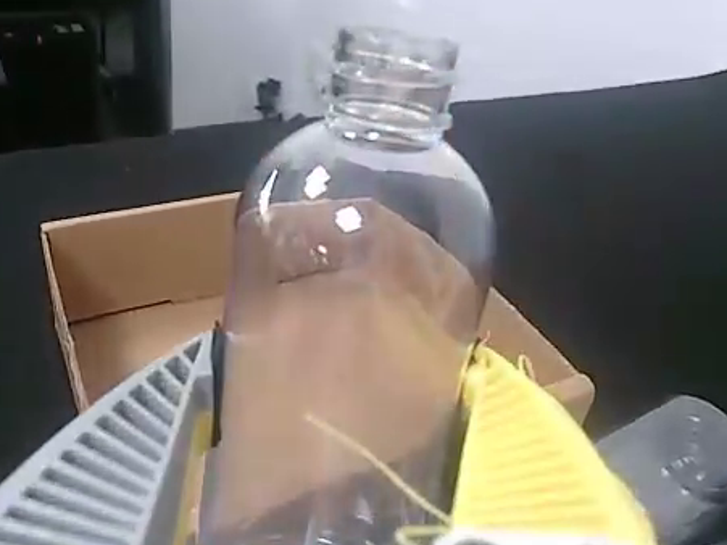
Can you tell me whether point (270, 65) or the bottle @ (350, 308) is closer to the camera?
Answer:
bottle @ (350, 308)
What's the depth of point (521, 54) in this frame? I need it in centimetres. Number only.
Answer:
95
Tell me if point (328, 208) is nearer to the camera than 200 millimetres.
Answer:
Yep.
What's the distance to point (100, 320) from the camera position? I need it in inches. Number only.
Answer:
13
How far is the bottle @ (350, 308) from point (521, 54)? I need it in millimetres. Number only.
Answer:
921
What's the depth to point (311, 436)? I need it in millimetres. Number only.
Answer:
109
